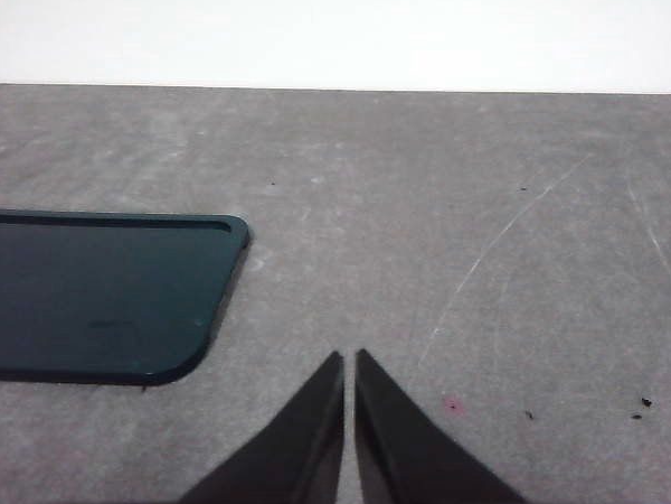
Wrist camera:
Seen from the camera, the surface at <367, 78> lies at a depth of 67.0 cm.
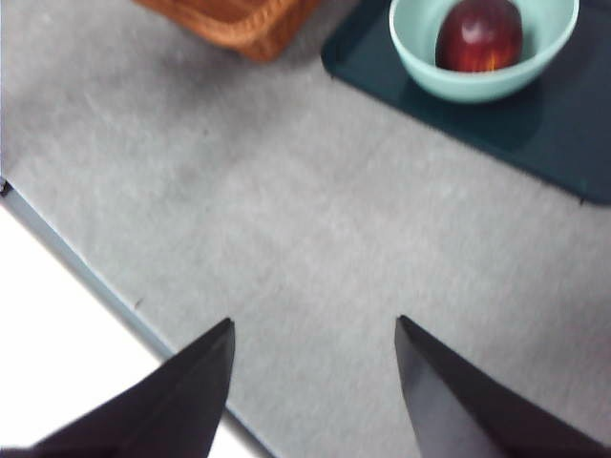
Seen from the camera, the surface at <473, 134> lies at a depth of 32.0 cm.
